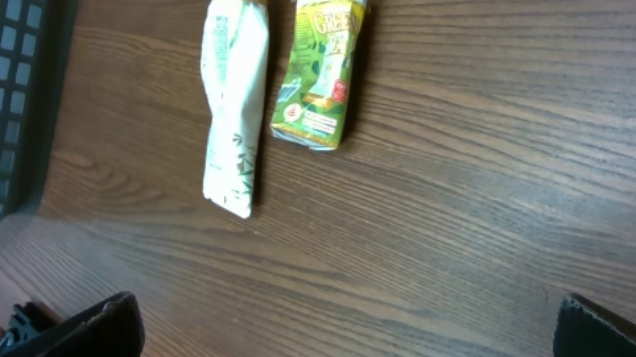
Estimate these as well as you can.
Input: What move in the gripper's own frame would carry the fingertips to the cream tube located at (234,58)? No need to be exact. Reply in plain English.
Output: Relative to the gripper's fingertips, the cream tube is positioned 4 inches to the left, 0 inches up and 11 inches forward.
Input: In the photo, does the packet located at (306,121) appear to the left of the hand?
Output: Yep.
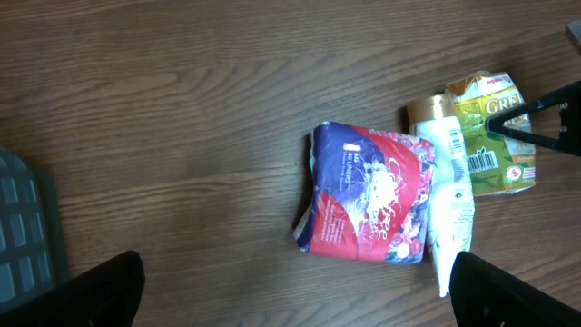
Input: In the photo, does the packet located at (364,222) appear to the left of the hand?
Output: Nope.
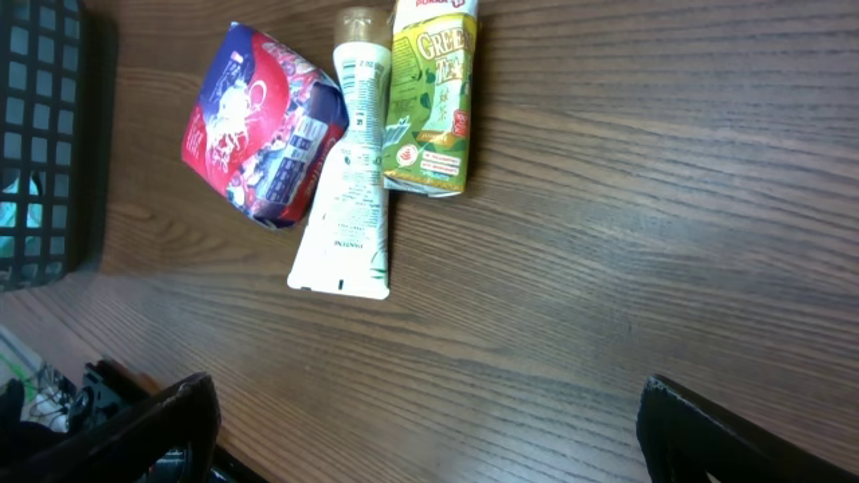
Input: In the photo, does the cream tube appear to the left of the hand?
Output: Yep.
